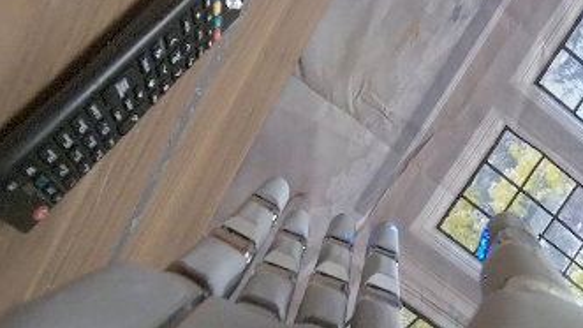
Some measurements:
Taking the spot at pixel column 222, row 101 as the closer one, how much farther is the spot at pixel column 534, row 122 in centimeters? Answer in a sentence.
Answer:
The spot at pixel column 534, row 122 is farther by 13.8 centimeters.
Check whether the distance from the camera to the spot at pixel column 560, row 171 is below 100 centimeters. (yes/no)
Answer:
Yes
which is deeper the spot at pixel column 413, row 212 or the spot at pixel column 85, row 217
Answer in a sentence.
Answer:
The spot at pixel column 413, row 212 is more distant.
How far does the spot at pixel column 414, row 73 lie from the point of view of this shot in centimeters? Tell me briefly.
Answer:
About 55.6 centimeters from the camera.
